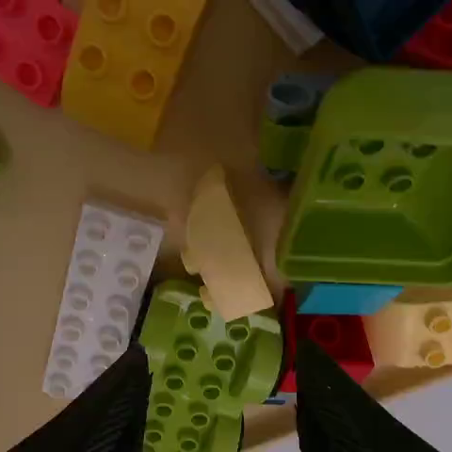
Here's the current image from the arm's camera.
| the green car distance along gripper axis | 4.0cm |
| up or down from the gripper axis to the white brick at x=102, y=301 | down |
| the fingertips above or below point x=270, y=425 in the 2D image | above |
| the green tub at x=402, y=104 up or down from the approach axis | up |
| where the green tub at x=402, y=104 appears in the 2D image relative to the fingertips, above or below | above |
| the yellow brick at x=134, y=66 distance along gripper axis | 5.2cm |
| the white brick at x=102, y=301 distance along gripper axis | 5.4cm |
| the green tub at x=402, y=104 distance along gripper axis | 1.7cm |
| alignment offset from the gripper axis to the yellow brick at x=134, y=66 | 2.7cm left and 6.8cm up |
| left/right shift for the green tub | 4.1cm right |
